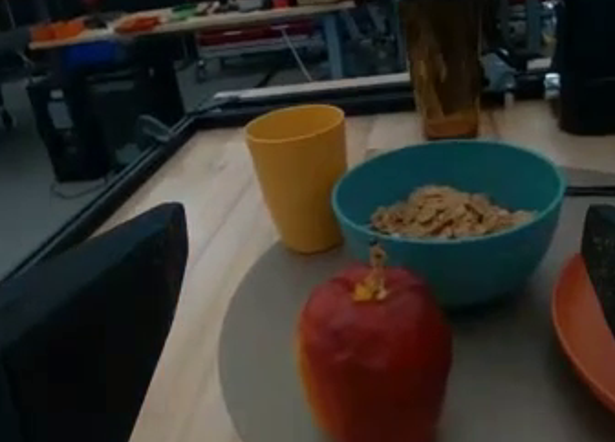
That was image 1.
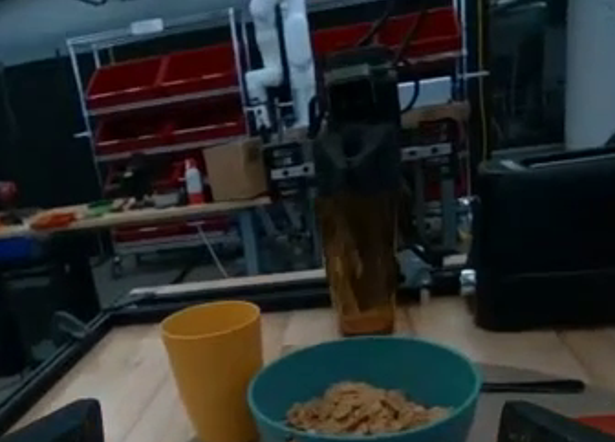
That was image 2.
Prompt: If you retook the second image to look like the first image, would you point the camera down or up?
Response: Down

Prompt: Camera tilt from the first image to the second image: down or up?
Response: Up

